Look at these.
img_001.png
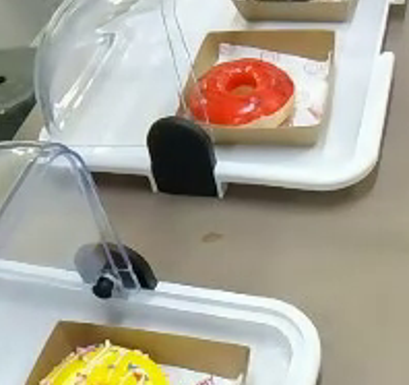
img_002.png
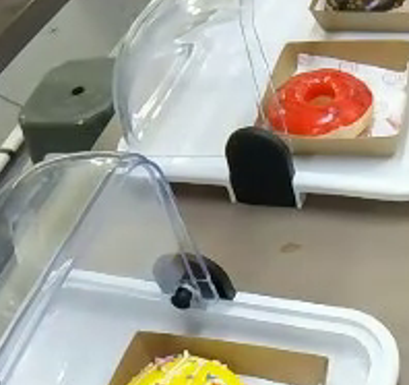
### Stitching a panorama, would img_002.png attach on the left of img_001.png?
yes

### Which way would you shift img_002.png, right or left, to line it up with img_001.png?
left

